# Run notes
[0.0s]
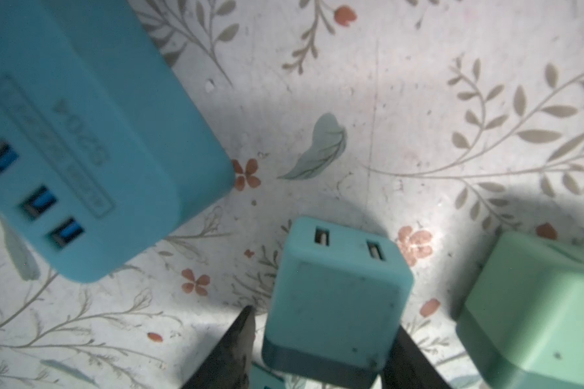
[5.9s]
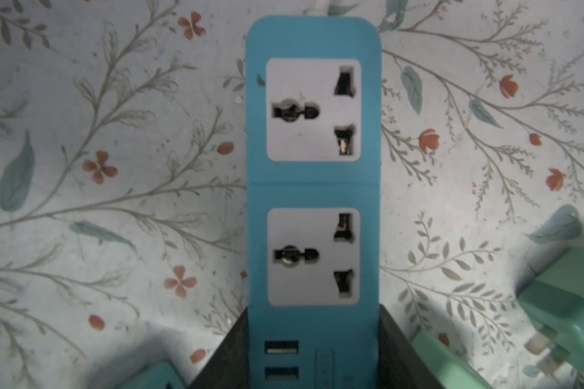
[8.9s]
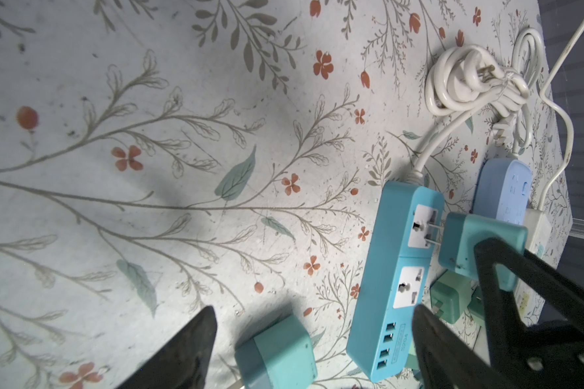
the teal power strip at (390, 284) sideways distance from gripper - right: 6.5 centimeters
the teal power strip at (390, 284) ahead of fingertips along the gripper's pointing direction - 6.9 centimeters
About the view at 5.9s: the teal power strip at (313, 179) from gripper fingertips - 5.7 centimeters
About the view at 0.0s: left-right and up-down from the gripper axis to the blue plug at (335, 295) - right: 0.7 centimeters, up: 3.4 centimeters
